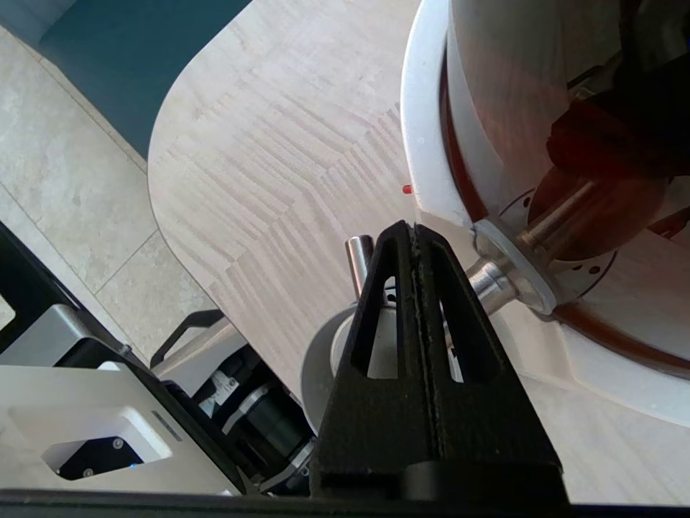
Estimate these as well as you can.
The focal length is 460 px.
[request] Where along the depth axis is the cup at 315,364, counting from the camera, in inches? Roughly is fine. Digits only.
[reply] 12
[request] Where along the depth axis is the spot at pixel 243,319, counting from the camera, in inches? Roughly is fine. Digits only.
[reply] 16
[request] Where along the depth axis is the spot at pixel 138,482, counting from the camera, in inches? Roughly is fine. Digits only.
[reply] 13
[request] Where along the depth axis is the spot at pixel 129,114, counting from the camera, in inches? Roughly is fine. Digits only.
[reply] 36
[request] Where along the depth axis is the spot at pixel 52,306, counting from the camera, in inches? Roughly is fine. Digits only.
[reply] 20
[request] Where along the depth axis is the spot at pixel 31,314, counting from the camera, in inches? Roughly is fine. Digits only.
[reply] 20
